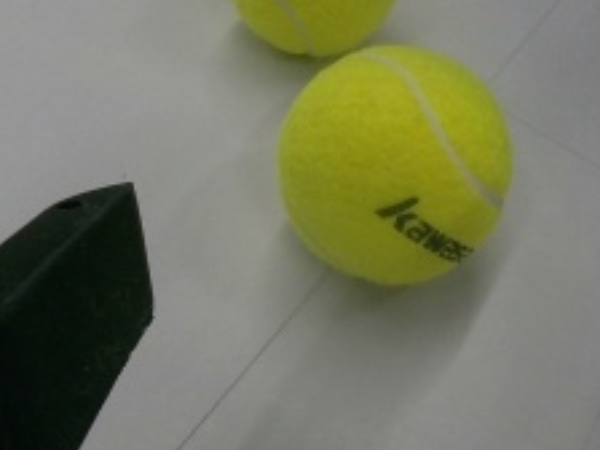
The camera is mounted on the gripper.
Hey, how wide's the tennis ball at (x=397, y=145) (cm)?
Roughly 6.0 cm.
